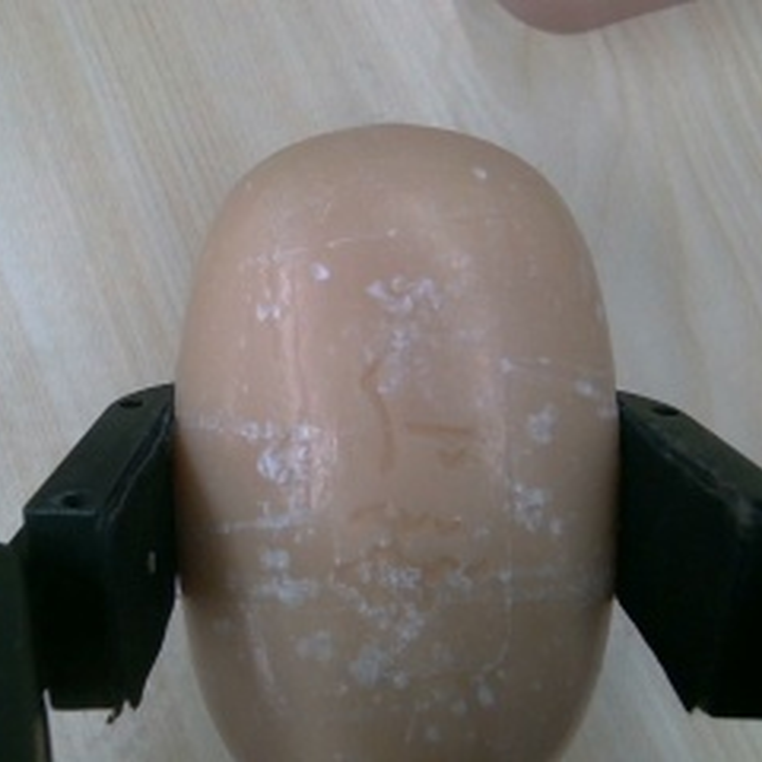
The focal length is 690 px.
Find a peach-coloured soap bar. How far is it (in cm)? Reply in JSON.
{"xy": [398, 449], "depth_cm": 7.0}
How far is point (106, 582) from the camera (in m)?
0.065
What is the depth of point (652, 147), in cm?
16.7
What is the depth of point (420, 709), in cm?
7.0
